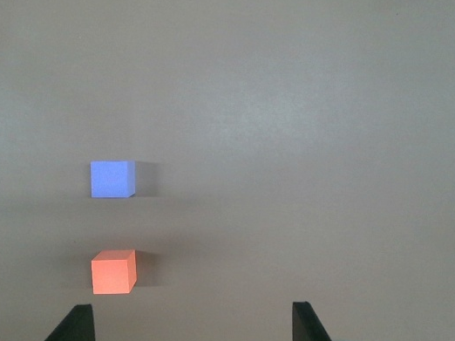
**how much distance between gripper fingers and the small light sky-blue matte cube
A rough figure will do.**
423 millimeters.

